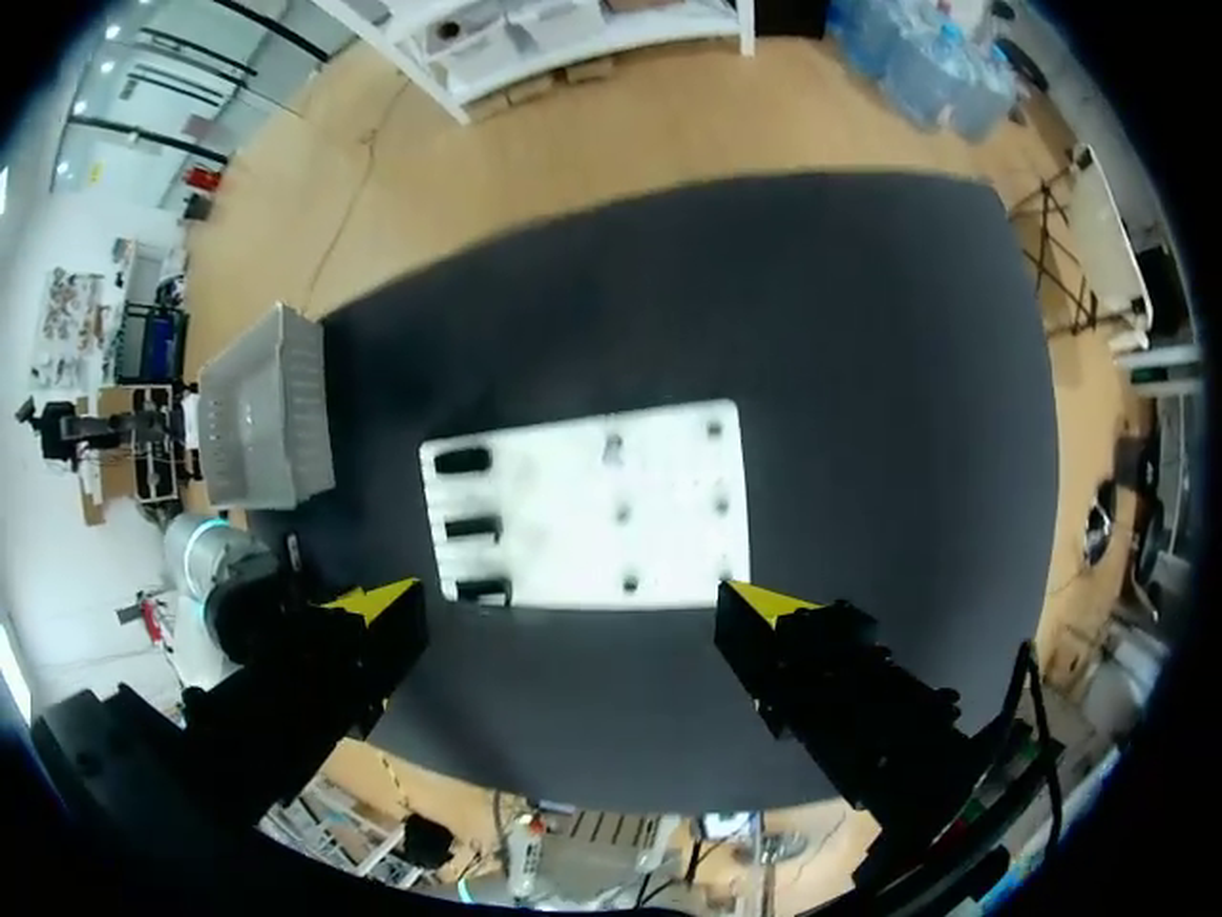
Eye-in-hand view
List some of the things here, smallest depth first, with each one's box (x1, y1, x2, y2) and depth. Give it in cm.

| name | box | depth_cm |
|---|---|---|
| white rectangular board | [420, 399, 750, 609] | 32.3 |
| gray plastic basket | [199, 304, 334, 510] | 50.1 |

